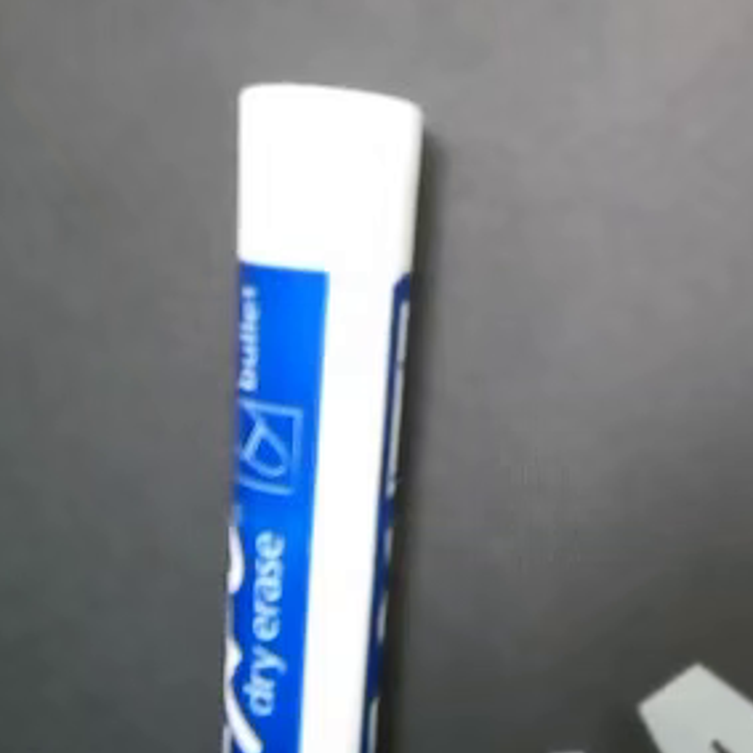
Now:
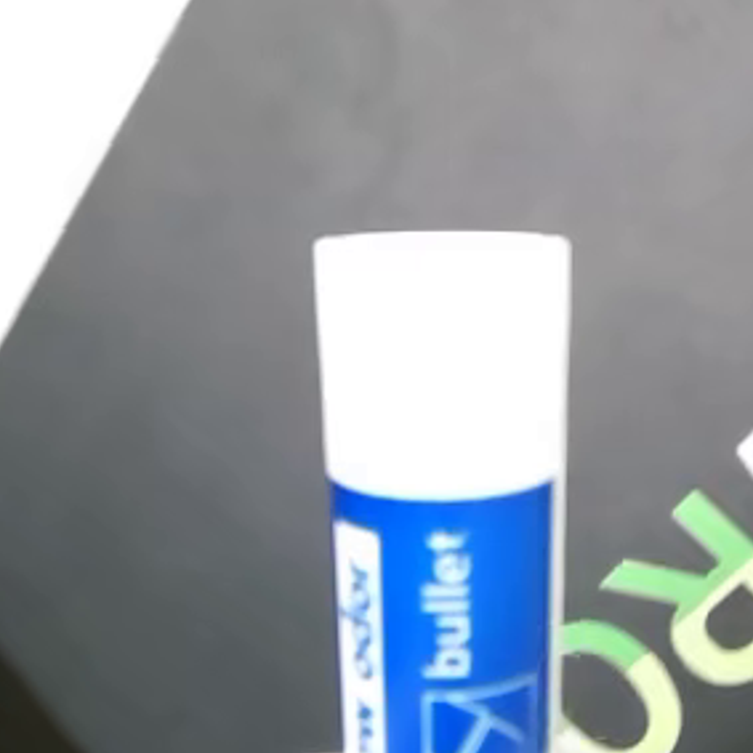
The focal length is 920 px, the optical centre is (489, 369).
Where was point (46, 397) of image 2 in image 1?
out of view
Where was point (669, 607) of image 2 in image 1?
out of view
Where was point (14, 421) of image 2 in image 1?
out of view
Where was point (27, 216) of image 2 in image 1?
out of view
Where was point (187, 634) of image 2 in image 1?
out of view
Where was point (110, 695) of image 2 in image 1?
out of view
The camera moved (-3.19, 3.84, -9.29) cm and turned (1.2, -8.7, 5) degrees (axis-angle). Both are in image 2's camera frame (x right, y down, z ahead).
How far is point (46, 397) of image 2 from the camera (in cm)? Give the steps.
Same point in image 1: out of view, so can't triangulate
Estimated depth ≈ 27.7 cm
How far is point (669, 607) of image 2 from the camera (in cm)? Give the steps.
Same point in image 1: out of view, so can't triangulate
Estimated depth ≈ 21.5 cm
